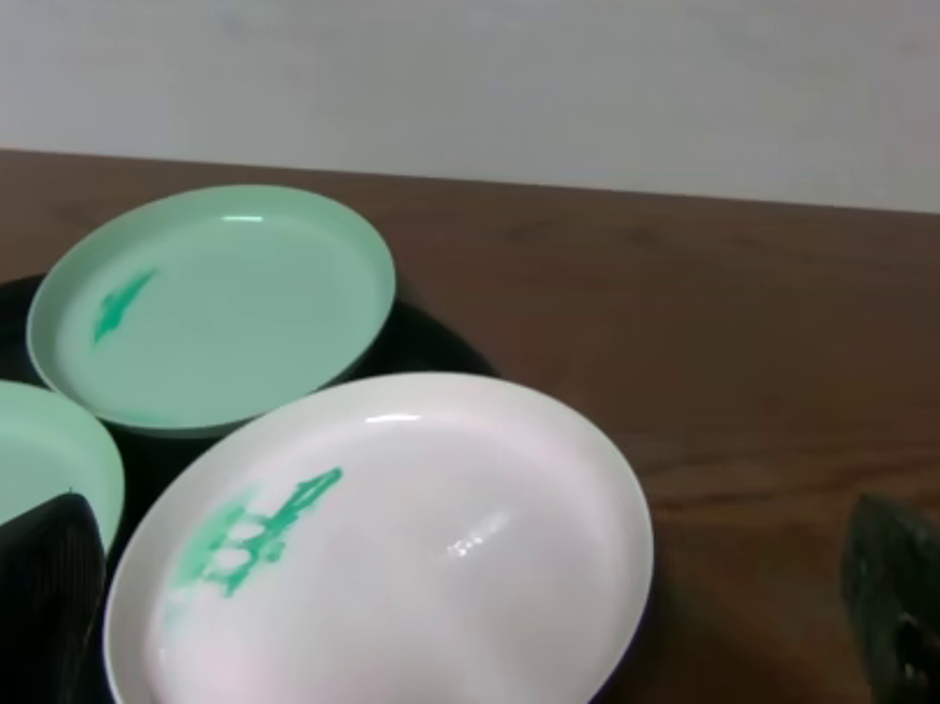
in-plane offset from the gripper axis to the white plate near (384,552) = 1.1 inches to the left and 5.3 inches down
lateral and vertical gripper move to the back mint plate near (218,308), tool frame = 5.1 inches to the left and 4.2 inches down
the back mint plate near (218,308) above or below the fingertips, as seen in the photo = above
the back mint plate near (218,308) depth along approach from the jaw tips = 11.4 inches
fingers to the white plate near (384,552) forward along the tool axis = 5.5 inches
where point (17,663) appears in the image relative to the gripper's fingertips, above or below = below
